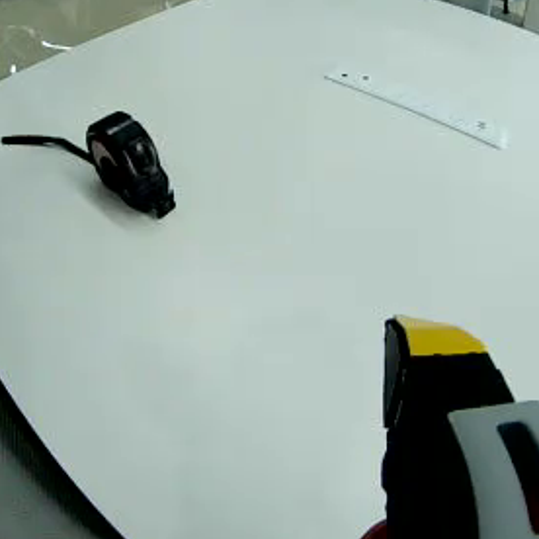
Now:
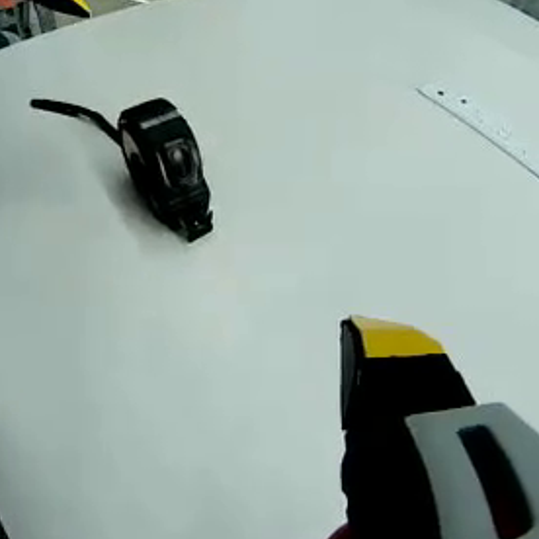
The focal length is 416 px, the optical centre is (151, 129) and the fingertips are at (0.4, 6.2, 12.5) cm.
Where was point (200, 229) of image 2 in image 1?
[166, 206]
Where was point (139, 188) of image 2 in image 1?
[110, 186]
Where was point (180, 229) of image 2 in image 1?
[150, 210]
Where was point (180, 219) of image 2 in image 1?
[150, 201]
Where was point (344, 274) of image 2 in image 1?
[297, 236]
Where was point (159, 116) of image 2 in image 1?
[119, 123]
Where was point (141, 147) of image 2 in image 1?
[110, 149]
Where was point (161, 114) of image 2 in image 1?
[121, 122]
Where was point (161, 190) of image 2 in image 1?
[130, 180]
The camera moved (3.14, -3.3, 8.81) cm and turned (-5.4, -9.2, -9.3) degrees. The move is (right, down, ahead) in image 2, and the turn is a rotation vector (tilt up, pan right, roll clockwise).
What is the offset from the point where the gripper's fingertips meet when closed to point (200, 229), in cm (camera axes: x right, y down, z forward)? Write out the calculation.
Same point in image 1: (166, 206)
Lens distortion: small
With the camera's turn undone = (166, 206) rotated by (5.4, 9.2, 9.3) degrees = (223, 174)
Parallax in y = 174 − 229 = -55 px
Pixels from centre = 174 − 129 = 45 px
Depth = (focal length × move down − pixels from centre × move ahead) ÷ parallax = (416 × (-3.3) − 45 × 8.81) ÷ (-55) = (-1372.8 − 396.45) ÷ (-55) = -1769.25 ÷ (-55) = 32.2 cm
Right of the camera ≈ 3.9 cm
Down from the camera ≈ 7.9 cm
From the fingertips = (right, down, depth) − fingertips = (3.9, 7.9, 32.2) − (0.4, 6.2, 12.5) = (3.5, 1.7, 19.7) cm
Would the fingertips close on that exact spot? no
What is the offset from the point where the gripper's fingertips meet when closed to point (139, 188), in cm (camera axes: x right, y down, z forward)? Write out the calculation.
Same point in image 1: (110, 186)
Lens distortion: small
With the camera's turn undone = (110, 186) rotated by (5.4, 9.2, 9.3) degrees = (171, 144)
Parallax in y = 144 − 188 = -44 px
Pixels from centre = 144 − 129 = 15 px
Depth = (focal length × move down − pixels from centre × move ahead) ÷ parallax = (416 × (-3.3) − 15 × 8.81) ÷ (-44) = (-1372.8 − 132.15) ÷ (-44) = -1504.95 ÷ (-44) = 34.2 cm
Right of the camera = (x − centre x) × depth ÷ focal length = (139 − 151) × 34.2 ÷ 416 = -1.0 cm
Down from the camera = (y − centre y) × depth ÷ focal length = (188 − 129) × 34.2 ÷ 416 = 4.9 cm
From the fingertips = (right, down, depth) − fingertips = (-1.0, 4.9, 34.2) − (0.4, 6.2, 12.5) = (-1.4, -1.3, 21.7) cm
Would the fingertips close on that exact spot? no
